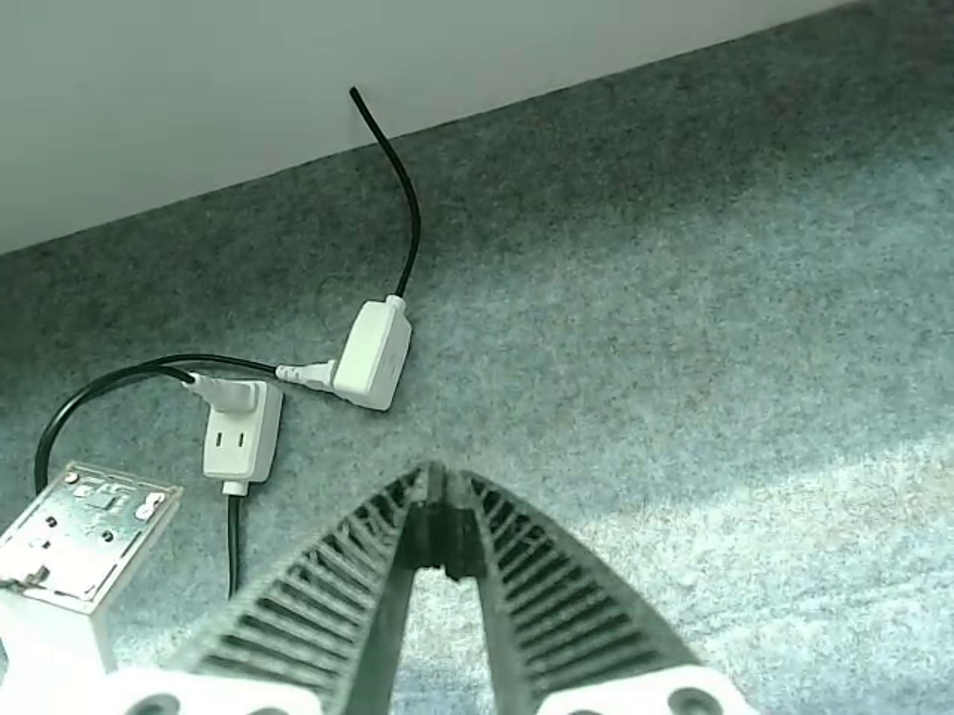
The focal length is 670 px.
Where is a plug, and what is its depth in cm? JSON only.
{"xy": [240, 435], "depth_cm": 33.5}
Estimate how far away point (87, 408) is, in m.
0.375
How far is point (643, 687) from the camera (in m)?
0.075
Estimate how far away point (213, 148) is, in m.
0.389
